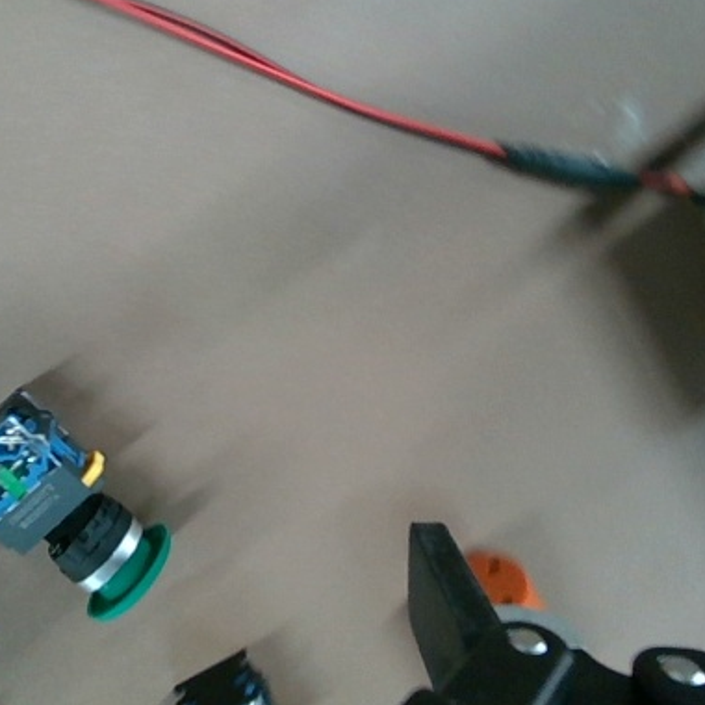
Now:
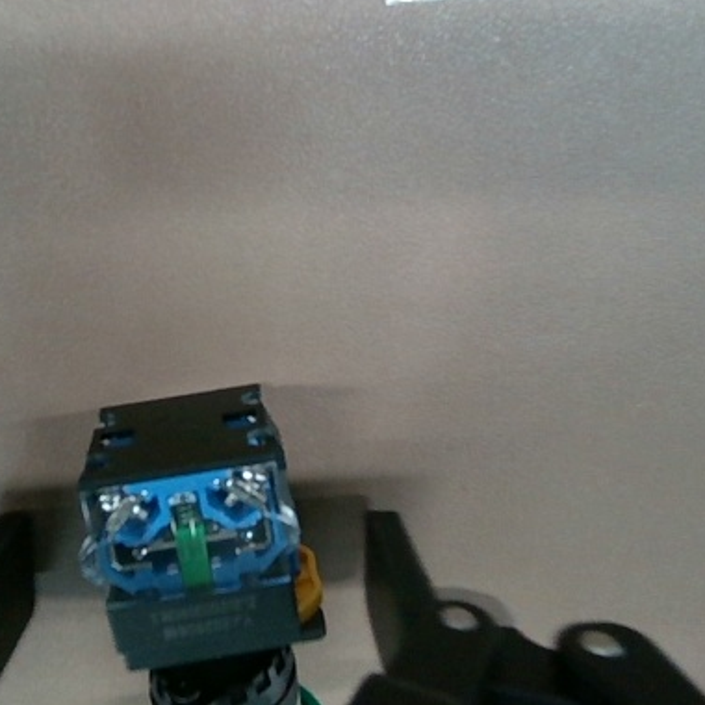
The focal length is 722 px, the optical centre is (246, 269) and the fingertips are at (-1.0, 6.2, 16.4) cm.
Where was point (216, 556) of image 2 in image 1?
[21, 476]
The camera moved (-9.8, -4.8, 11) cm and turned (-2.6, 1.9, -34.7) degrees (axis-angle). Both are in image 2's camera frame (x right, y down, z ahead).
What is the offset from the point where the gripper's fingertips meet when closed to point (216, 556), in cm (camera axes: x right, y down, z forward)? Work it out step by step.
Same point in image 1: (21, 476)
Lens distortion: small
Corrected for the turn = (21, 476) rotated by (2.6, -1.9, 34.7) degrees = (-72, 273)
Shift in x = -72 - 216 = -288 px
Pixels from centre = -72 - 246 = -318 px
Depth = (focal length × move right - pixels from centre × move ahead) / shift = (722 × (-9.8) - (-318) × 11) / (-288) = (-7075.6 - (-3498)) / (-288) = -3577.6 / (-288) = 12.4 cm
Right of the camera = (x - centre x) × depth / focal length = (216 - 246) × 12.4 / 722 = -0.5 cm
Down from the camera = (y - centre y) × depth / focal length = (556 - 269) × 12.4 / 722 = 4.9 cm
Offset = (right, down, depth) - fingertips = (-0.5, 4.9, 12.4) - (-1.0, 6.2, 16.4) = (0.5, -1.3, -4.0) cm
If I closed now, would that point be between the fingertips? maybe
